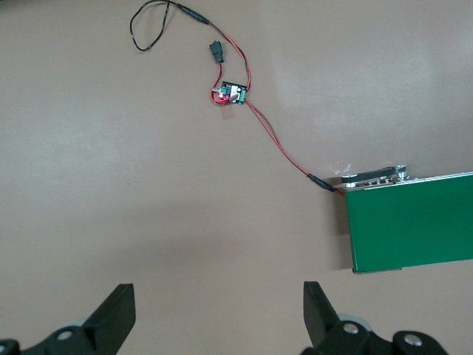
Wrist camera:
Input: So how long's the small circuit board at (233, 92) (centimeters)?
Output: 4.9 centimeters.
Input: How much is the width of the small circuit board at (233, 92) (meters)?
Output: 0.033 meters.
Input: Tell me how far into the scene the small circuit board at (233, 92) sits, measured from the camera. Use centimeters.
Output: 54.5 centimeters.
